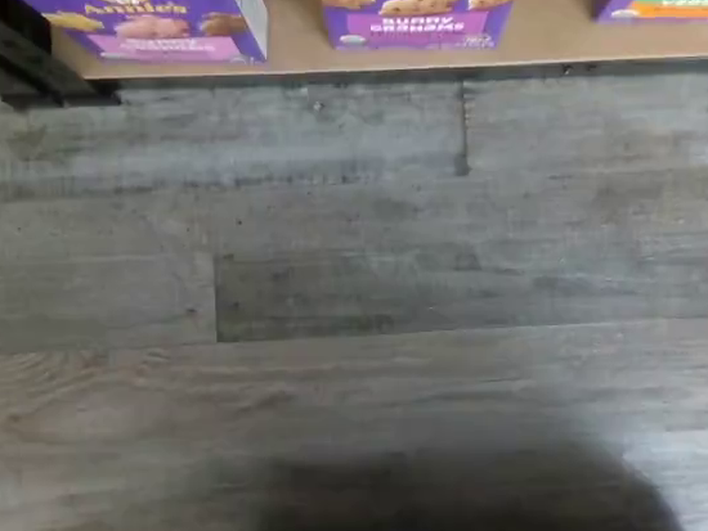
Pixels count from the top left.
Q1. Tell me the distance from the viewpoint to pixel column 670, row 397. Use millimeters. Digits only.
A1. 694

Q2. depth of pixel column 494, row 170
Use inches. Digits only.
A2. 28.2

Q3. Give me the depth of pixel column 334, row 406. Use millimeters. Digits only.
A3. 711

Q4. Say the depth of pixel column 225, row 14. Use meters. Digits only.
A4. 0.534

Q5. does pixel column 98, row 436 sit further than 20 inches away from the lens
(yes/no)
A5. yes

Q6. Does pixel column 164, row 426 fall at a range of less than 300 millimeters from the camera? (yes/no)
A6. no

